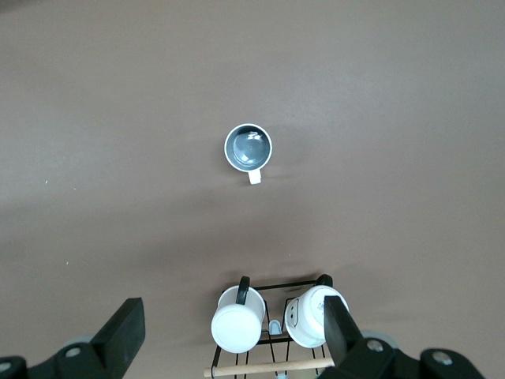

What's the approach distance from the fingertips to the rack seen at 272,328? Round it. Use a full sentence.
Moving straight along its axis, the tool tip reaches the level of the rack seen at 272,328 after 34 centimeters.
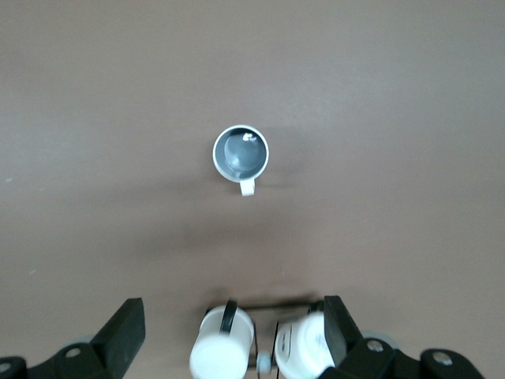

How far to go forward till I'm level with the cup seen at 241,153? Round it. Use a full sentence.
Along the gripper's pointing direction, the cup seen at 241,153 lies ahead of the fingertips by 39 centimeters.
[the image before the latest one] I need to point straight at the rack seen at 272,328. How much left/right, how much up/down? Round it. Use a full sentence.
The horizontal and vertical correction to target the rack seen at 272,328 is 5 centimeters to the right and 22 centimeters down.
